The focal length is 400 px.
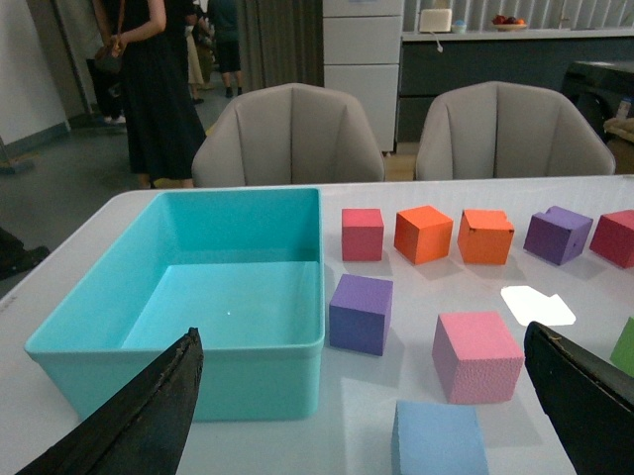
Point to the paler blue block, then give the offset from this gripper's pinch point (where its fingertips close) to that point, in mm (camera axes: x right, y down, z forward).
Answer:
(435, 437), offset (75, 117, 177)

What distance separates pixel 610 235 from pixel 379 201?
38.0cm

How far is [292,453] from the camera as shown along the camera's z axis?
0.338 m

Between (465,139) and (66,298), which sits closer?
(66,298)

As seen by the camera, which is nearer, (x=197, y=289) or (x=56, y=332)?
(x=56, y=332)

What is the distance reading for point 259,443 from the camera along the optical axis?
34.7 centimetres

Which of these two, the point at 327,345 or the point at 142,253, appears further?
the point at 142,253

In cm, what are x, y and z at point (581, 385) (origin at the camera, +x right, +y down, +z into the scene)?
(5.4, 2.9, 8.0)

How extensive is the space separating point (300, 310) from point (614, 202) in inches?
26.45

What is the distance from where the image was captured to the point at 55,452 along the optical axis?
0.063 metres

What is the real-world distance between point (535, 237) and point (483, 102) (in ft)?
1.869

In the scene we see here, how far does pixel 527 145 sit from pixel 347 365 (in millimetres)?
874

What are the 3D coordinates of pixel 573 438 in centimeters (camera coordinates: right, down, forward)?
(5.5, 4.2, 8.4)

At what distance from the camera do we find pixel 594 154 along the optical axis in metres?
0.925

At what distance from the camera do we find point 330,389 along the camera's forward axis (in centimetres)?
39.5

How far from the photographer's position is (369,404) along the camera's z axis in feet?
1.242

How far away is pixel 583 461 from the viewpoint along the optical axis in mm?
82

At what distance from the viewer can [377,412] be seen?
37.1 cm
